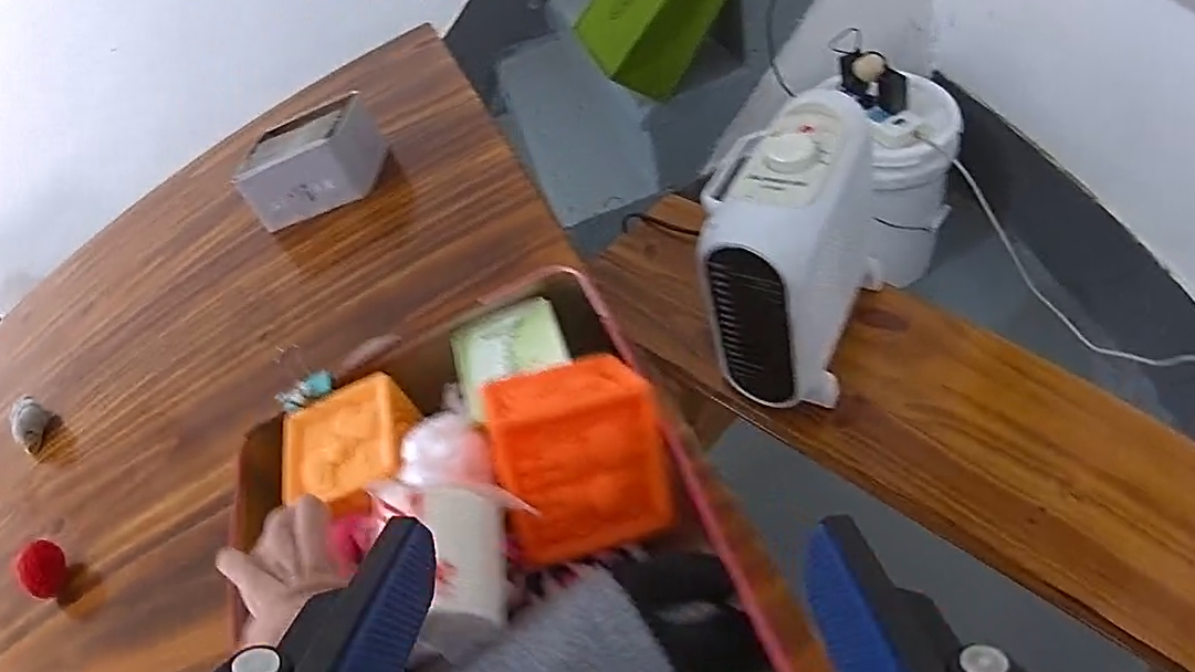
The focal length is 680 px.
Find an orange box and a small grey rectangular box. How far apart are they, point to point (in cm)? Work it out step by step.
Orange box: at (578, 448), depth ≈ 21.1 cm
Small grey rectangular box: at (321, 158), depth ≈ 46.3 cm
Difference across the image ≈ 27.4 cm
Depth difference = 46.3 - 21.1 = 25.2 cm
Distance = √(difference across the image² + depth difference²) = √(27.4² + 25.2²) = 37.2 cm
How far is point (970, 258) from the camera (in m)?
1.22
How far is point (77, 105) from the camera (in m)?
1.48
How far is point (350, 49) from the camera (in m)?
1.72
